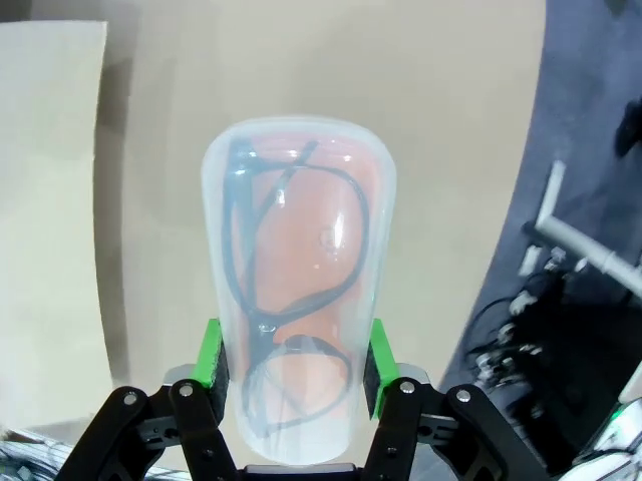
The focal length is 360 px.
[request] closest to cam between the point at (465, 125) and the point at (543, 106)?
(1) the point at (465, 125)
(2) the point at (543, 106)
[reply] (1)
[request] Along the viewing direction, how far away is the point at (42, 294)?
(1) 105 mm
(2) 74 mm
(3) 211 mm
(4) 149 mm
[reply] (3)
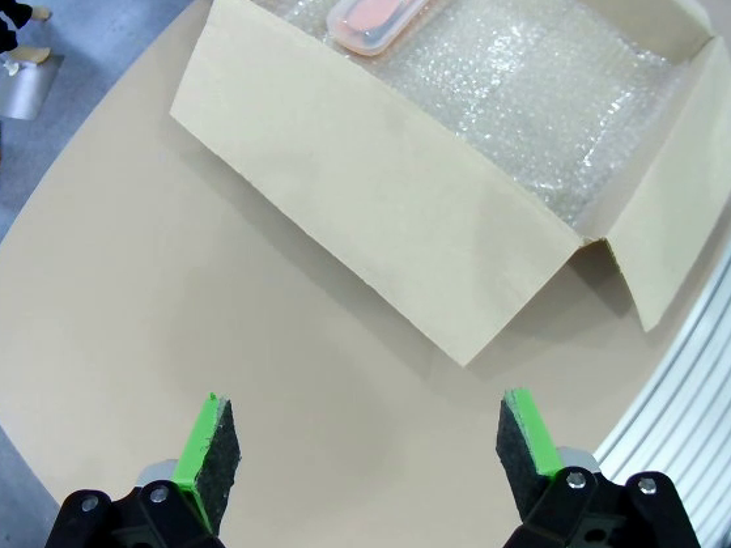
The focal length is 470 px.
[request] closest to cam between the point at (691, 254) and the point at (450, 55)?
(1) the point at (450, 55)
(2) the point at (691, 254)
[reply] (2)
[request] Along the viewing direction, how far away is the point at (251, 306)?
(1) 402 mm
(2) 252 mm
[reply] (1)
